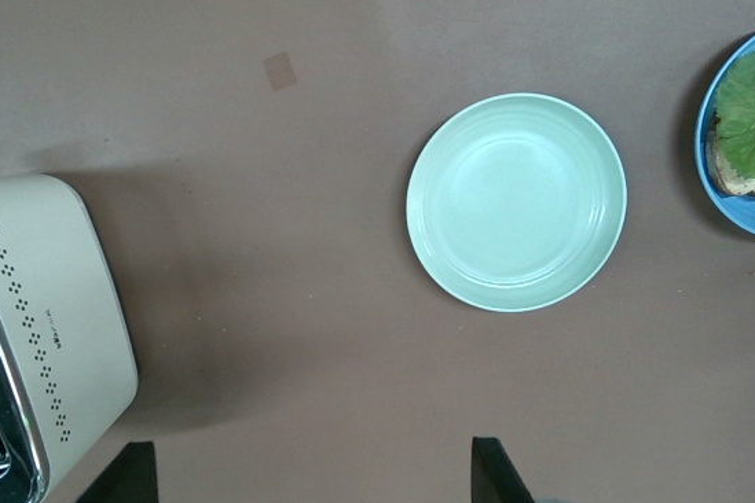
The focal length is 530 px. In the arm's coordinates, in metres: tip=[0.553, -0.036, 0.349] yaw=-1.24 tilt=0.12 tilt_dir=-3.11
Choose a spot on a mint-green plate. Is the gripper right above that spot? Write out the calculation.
Mint-green plate: at (519, 190)
Where the gripper would land: (353, 238)
Error right in the image ≈ 0.155 m
Error up in the image ≈ 0.045 m
Image right, in the arm's axes = (cos(yaw), sin(yaw)) = (cos(-1.24), sin(-1.24)) = (0.325, -0.946)
Image up, in the arm's axes = (-sin(yaw), cos(yaw)) = (0.946, 0.325)
Move = error right * image right + error up * image up = 0.155 * (0.325, -0.946) + 0.045 * (0.946, 0.325) = (0.093, -0.132) m
Target = tip + move = (0.553, -0.036) + (0.093, -0.132) = (0.646, -0.168) m
Length of the move = sqrt(0.093^2 + (-0.132)^2) = 0.161 m
Lined up (within 0.02 m)? 0.161 >= 0.02, so no
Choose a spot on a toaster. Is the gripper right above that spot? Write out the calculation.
Toaster: at (21, 371)
Where the gripper would land: (353, 238)
Error right in the image ≈ -0.227 m
Error up in the image ≈ -0.058 m
Image right, in the arm's axes = (cos(yaw), sin(yaw)) = (cos(-1.24), sin(-1.24)) = (0.325, -0.946)
Image up, in the arm's axes = (-sin(yaw), cos(yaw)) = (0.946, 0.325)
Move = error right * image right + error up * image up = -0.227 * (0.325, -0.946) + (-0.058) * (0.946, 0.325) = (-0.129, 0.196) m
Target = tip + move = (0.553, -0.036) + (-0.129, 0.196) = (0.424, 0.160) m
Length of the move = sqrt((-0.129)^2 + 0.196^2) = 0.235 m
Lined up (within 0.02 m)? 0.235 >= 0.02, so no
